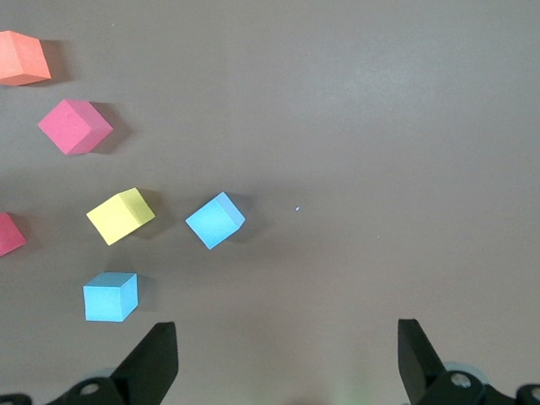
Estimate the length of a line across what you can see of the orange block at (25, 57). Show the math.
Real size ≈ 7.0 cm
Edges: (25, 36), (25, 83)
Size in the image = 83 - 36 = 47 px
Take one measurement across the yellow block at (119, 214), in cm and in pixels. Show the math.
Real size ≈ 6.0 cm
Edges: (109, 198), (131, 231)
Size in the image = sqrt((131 - 109)^2 + (231 - 198)^2) = 40 px
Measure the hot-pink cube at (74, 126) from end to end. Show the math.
Real size ≈ 8.2 cm
Edges: (56, 145), (94, 108)
Size in the image = sqrt((94 - 56)^2 + (145 - 108)^2) = 53 px
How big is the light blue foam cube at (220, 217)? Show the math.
Real size ≈ 7.2 cm
Edges: (197, 235), (234, 207)
Size in the image = sqrt((234 - 197)^2 + (235 - 207)^2) = 46 px
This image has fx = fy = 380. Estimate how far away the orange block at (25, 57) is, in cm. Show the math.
Distance from the camera = focal length * real size / size in the image = 380 * 7.0 / 47 = 56.6 cm
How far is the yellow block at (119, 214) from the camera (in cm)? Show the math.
Distance from the camera = focal length * real size / size in the image = 380 * 6.0 / 40 = 57.0 cm
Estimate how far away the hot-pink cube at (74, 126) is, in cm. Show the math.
Distance from the camera = focal length * real size / size in the image = 380 * 8.2 / 53 = 58.8 cm
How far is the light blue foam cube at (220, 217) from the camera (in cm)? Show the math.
Distance from the camera = focal length * real size / size in the image = 380 * 7.2 / 46 = 59.5 cm
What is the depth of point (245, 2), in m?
0.578
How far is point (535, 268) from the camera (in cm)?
65.1
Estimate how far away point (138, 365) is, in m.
0.115
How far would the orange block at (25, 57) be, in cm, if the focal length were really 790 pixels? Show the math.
Distance from the camera = focal length * real size / size in the image = 790 * 7.0 / 47 = 117.7 cm
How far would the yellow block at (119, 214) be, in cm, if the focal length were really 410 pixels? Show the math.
Distance from the camera = focal length * real size / size in the image = 410 * 6.0 / 40 = 61.5 cm
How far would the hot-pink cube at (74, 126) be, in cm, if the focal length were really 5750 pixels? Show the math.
Distance from the camera = focal length * real size / size in the image = 5750 * 8.2 / 53 = 889.6 cm
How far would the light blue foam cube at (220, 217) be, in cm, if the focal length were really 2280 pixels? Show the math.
Distance from the camera = focal length * real size / size in the image = 2280 * 7.2 / 46 = 356.9 cm
